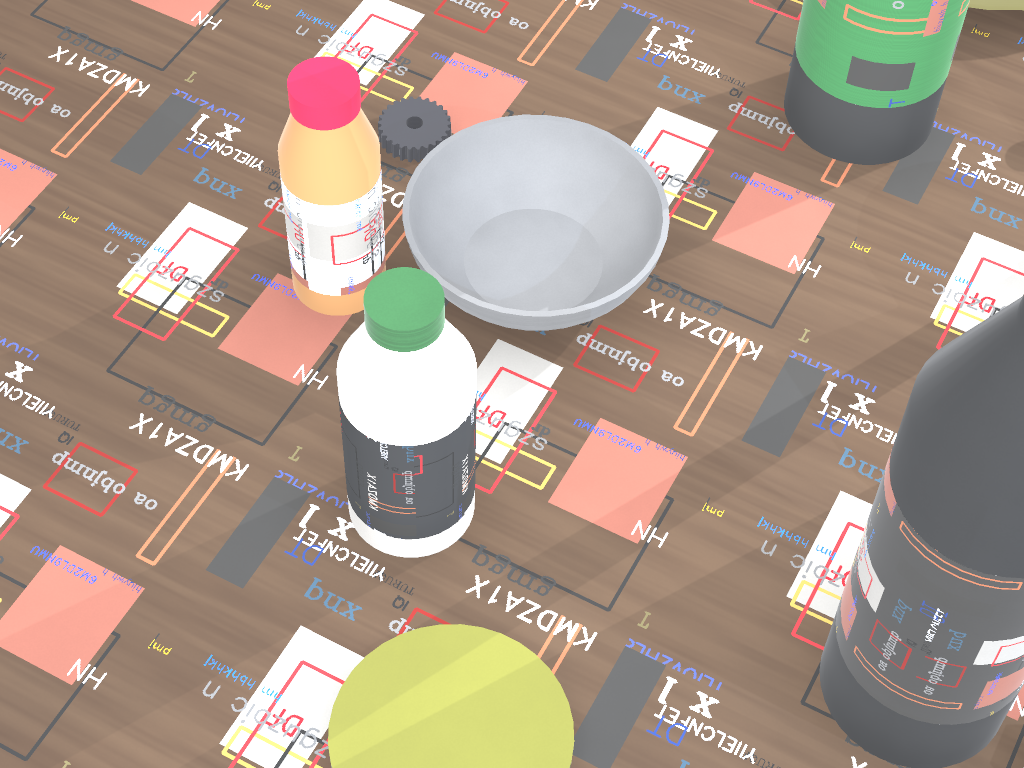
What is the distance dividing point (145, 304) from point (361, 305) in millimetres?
100

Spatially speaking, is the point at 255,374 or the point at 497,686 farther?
the point at 255,374

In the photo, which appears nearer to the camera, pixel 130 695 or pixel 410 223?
pixel 130 695

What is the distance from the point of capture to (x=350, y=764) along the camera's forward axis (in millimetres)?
719

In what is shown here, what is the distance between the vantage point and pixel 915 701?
0.69 metres

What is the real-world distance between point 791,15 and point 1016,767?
0.43m

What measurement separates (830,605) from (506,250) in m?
0.23

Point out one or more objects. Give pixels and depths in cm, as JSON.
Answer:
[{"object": "bowl", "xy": [535, 220], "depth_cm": 88.5}]

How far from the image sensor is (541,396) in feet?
2.72

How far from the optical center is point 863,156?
91.3 cm

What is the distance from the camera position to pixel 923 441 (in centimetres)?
59.2

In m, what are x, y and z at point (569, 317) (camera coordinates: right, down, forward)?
(0.025, -0.029, 0.810)

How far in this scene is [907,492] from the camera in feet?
2.01

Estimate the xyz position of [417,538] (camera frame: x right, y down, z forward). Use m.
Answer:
(-0.039, 0.064, 0.766)

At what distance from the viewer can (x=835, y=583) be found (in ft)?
2.55

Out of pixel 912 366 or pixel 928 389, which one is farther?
pixel 912 366

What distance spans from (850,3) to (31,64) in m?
0.41

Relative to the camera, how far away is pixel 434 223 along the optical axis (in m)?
0.87
